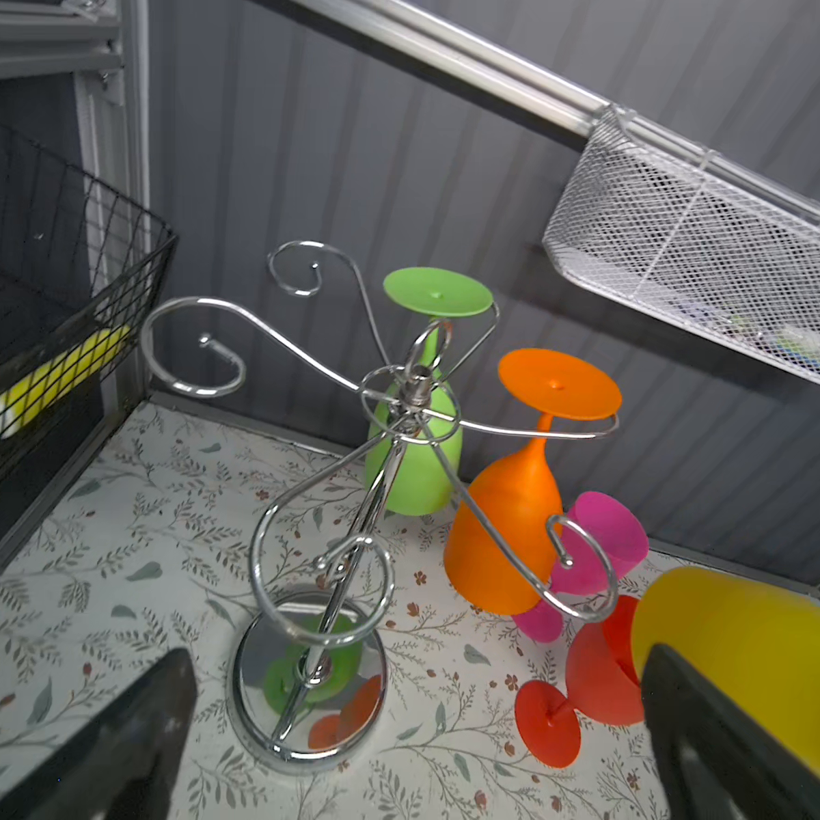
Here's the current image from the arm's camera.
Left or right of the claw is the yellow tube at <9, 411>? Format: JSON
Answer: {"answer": "left"}
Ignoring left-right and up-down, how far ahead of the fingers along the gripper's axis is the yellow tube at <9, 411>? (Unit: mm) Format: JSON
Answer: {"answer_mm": 113}
